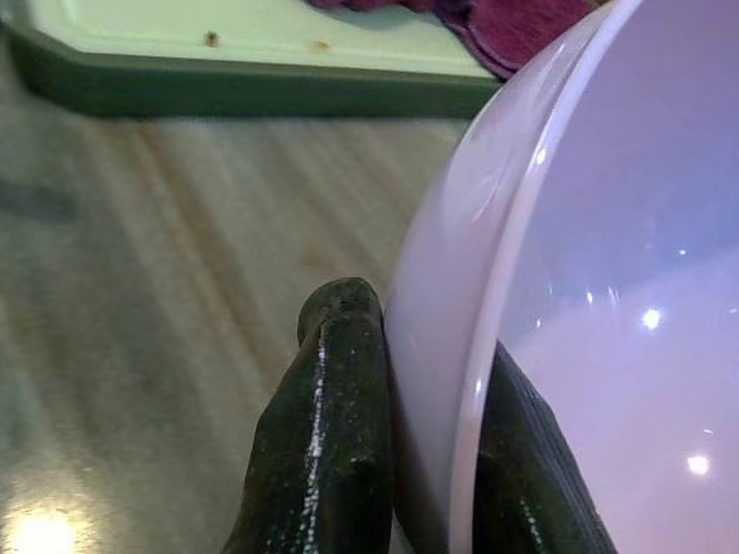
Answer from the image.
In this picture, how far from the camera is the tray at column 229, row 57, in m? I'd estimate 0.227 meters.
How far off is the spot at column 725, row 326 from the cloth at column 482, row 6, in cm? ~23.2 centimeters
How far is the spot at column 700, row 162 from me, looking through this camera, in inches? Approximately 5.0 inches.
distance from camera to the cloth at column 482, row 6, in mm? Its depth is about 299 millimeters.
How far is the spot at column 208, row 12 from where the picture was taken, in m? Looks like 0.242 meters.
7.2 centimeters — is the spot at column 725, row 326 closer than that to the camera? no
